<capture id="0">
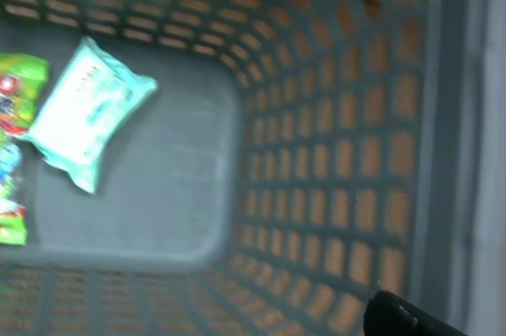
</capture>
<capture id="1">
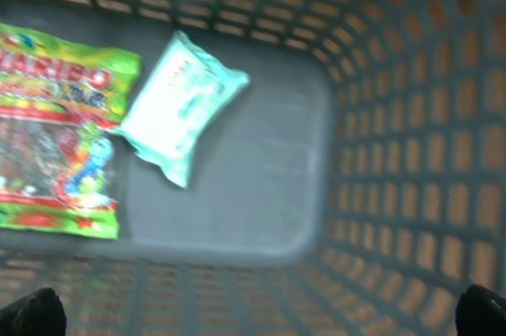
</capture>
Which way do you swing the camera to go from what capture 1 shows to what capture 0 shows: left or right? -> right
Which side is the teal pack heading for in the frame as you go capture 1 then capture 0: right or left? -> left
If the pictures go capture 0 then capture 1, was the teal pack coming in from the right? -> no
